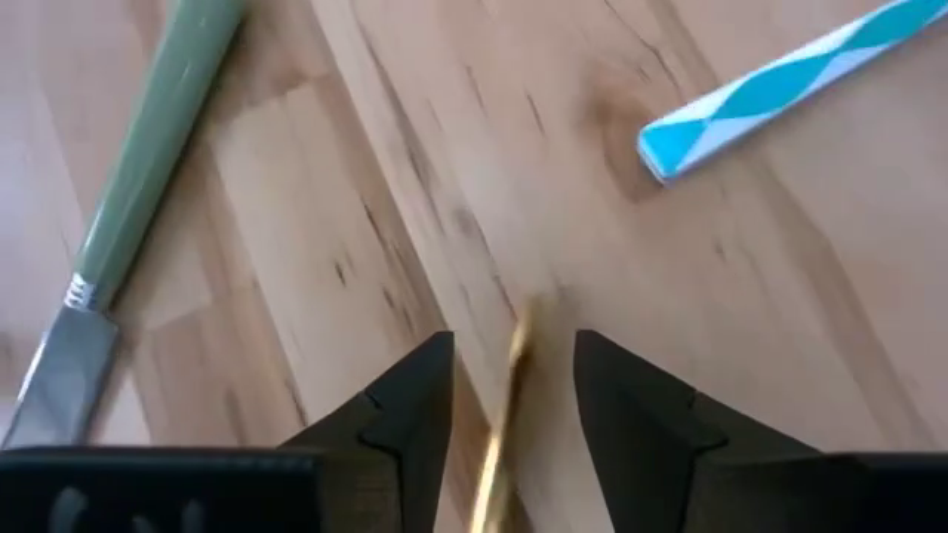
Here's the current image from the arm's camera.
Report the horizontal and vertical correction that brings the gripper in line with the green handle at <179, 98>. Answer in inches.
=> Shift it 3.6 inches left and 2.2 inches up.
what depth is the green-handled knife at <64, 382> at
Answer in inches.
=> It's 5.1 inches away.
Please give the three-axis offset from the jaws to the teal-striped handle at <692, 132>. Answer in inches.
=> The fingertips need to go 1.6 inches right, 1.9 inches up and 0.9 inches forward.
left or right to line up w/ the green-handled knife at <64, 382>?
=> My answer: left.
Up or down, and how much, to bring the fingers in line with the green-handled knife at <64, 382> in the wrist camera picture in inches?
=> About 0.7 inches down.
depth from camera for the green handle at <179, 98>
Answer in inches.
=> Estimated at 5.2 inches.
